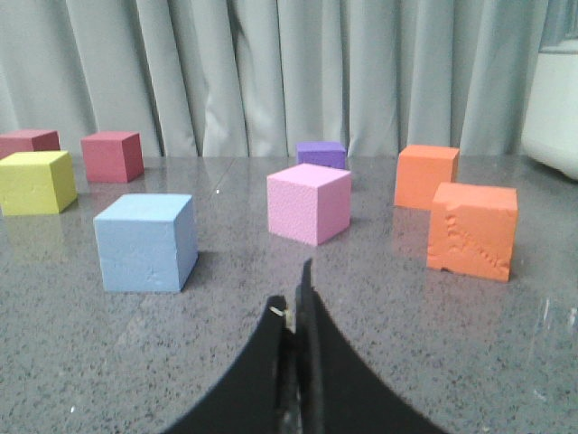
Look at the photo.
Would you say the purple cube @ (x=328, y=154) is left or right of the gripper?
right
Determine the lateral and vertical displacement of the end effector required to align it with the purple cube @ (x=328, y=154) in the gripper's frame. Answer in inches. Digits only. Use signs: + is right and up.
(1.8, -2.4)
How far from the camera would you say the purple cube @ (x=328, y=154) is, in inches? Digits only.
21.5
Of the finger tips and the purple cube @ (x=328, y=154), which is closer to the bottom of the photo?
the finger tips
